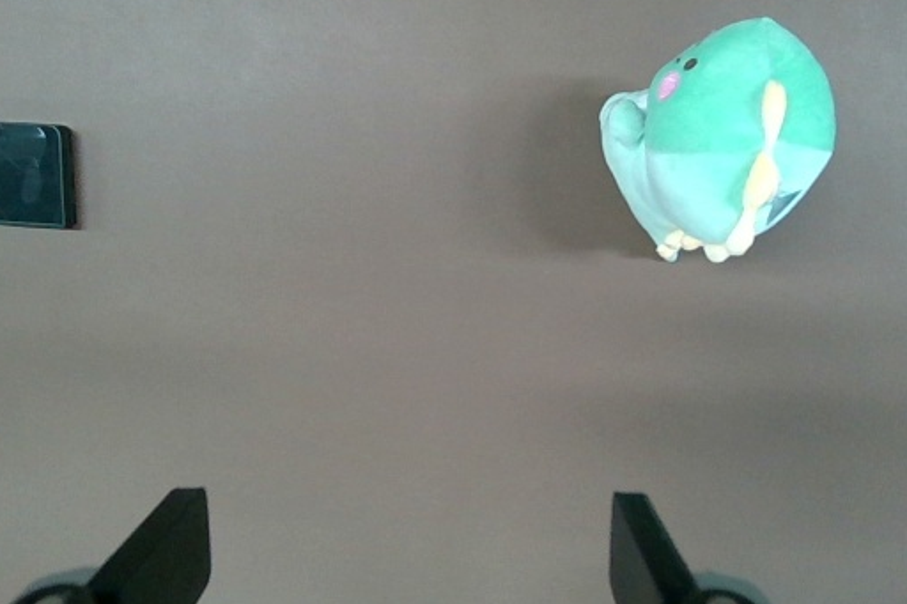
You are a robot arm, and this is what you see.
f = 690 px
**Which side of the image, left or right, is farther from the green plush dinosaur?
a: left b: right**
a

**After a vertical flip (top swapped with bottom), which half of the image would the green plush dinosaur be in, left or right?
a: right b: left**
a

